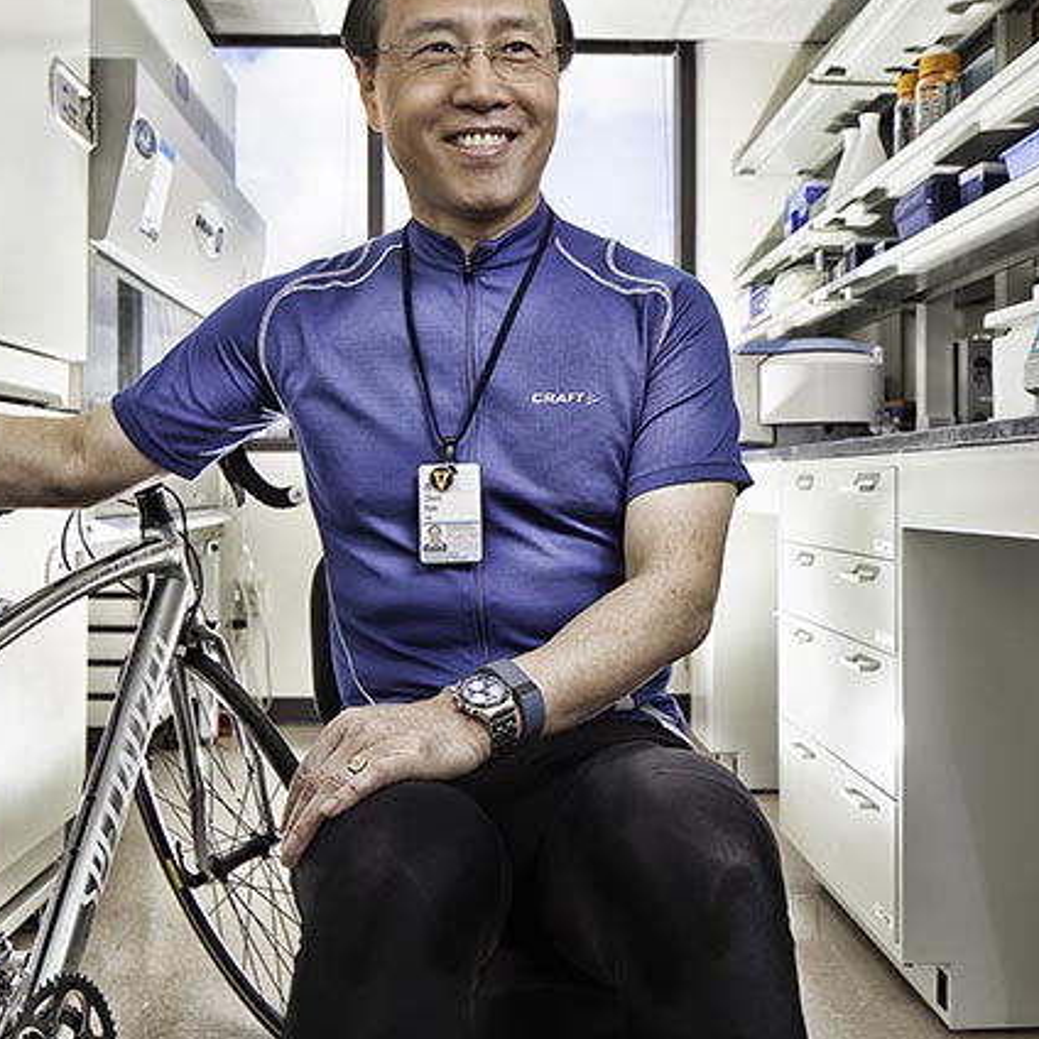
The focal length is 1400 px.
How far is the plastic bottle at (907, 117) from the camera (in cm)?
343.2
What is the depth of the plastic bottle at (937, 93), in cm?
325.6
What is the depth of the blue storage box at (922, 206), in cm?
304.7
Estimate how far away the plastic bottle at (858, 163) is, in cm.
365.6
